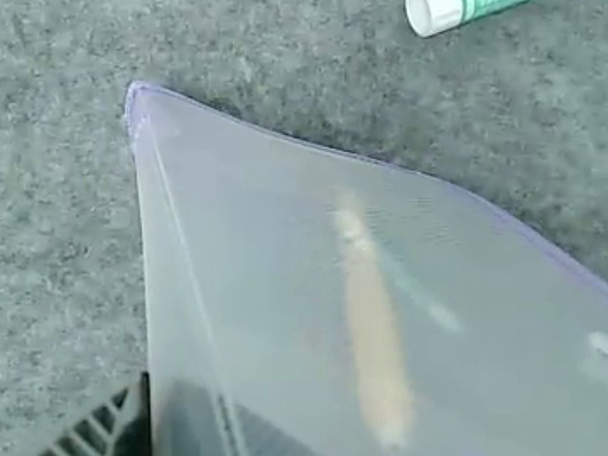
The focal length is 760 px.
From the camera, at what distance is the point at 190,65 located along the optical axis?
0.291 metres

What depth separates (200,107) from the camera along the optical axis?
0.282 meters

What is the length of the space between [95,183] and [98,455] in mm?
180

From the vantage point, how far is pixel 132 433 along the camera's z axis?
12.0 cm

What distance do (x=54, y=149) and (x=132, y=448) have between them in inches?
7.14

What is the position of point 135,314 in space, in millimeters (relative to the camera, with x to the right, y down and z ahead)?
(-60, 31, 268)

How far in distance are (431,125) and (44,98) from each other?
5.76 inches

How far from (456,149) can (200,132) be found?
0.102 metres

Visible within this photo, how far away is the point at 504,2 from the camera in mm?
303

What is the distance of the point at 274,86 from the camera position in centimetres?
29.4

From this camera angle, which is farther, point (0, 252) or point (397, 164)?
point (397, 164)

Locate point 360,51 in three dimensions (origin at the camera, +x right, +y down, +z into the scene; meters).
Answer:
(0.021, -0.068, 0.303)

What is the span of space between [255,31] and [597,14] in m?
0.135

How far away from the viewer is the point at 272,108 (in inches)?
11.52

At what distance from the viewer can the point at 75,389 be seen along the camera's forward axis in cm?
25.9

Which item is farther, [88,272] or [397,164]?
[397,164]

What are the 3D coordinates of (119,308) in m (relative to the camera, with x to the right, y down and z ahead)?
(-0.066, 0.029, 0.268)

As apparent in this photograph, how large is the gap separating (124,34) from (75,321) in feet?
0.362

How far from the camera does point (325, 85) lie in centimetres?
29.8

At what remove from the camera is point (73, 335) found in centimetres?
26.3
